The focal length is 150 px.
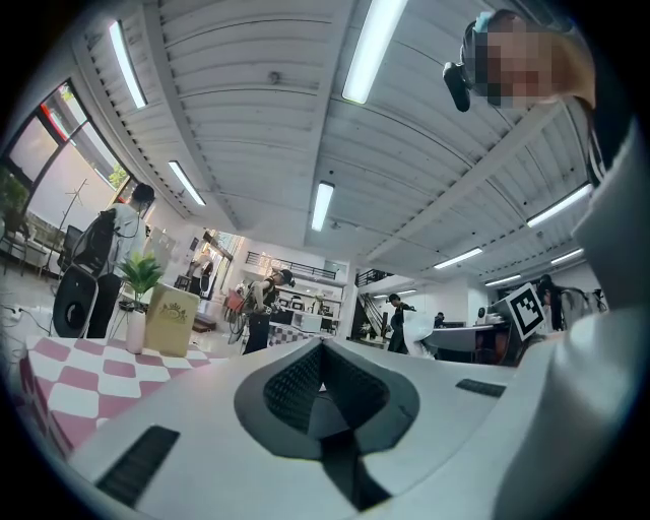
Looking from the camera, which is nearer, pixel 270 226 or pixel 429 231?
pixel 429 231

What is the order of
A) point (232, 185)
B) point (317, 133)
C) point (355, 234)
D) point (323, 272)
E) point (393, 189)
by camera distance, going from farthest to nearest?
point (323, 272) > point (355, 234) > point (232, 185) > point (393, 189) > point (317, 133)

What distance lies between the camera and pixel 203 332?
260.5cm

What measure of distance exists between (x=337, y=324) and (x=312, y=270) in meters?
1.552

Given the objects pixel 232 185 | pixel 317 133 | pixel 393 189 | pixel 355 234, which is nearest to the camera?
pixel 317 133

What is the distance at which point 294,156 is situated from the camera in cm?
186.7

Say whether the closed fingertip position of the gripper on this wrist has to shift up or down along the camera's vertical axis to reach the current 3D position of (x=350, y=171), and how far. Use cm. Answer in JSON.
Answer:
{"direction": "up", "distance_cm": 127.9}

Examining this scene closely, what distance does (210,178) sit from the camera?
229.8 cm

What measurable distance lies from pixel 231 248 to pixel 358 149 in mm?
4270

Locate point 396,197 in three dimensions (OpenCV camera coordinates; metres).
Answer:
(1.135, -0.980, 2.229)

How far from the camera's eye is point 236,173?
223.7 cm

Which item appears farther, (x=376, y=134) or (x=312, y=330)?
(x=312, y=330)

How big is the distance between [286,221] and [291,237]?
716 mm

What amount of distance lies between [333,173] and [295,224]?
1.735m

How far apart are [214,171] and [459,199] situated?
3990 mm

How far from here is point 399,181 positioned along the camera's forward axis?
6.348 feet

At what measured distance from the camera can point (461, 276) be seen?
4061 millimetres

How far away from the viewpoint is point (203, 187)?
8.206 ft

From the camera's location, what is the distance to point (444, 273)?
4.279 meters

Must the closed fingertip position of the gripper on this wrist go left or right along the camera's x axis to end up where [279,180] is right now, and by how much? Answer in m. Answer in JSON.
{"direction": "left", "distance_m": 0.757}

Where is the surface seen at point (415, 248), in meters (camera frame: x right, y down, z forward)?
(2.205, -0.256, 3.427)

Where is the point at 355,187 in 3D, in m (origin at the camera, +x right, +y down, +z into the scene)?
(0.473, -1.109, 2.230)

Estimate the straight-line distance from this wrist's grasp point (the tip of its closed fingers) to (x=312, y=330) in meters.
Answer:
2.164

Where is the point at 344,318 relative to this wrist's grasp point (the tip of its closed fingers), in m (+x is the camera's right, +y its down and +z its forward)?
(0.479, 1.452, 3.594)

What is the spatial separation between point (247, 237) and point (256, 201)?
1.430 metres

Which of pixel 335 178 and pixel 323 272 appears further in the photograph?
pixel 323 272

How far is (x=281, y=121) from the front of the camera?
139.9cm
